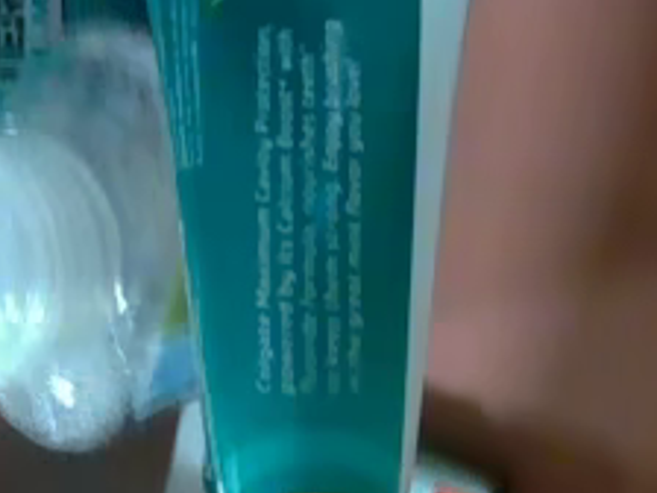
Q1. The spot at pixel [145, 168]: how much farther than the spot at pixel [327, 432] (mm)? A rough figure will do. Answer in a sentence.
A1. That's about 88 mm.

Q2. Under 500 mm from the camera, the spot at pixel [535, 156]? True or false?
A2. True.

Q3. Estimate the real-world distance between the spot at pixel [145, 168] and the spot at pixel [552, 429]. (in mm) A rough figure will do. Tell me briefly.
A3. Looks like 130 mm.

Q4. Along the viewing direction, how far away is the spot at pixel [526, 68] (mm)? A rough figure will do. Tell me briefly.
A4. Close to 233 mm.

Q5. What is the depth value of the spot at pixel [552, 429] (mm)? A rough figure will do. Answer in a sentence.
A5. That's 240 mm.

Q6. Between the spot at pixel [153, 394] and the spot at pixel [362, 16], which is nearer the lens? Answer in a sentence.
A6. That's the spot at pixel [362, 16].

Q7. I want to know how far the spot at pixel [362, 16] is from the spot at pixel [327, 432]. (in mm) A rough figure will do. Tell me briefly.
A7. ~34 mm

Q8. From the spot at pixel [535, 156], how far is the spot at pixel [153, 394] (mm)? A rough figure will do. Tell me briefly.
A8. Looks like 111 mm.

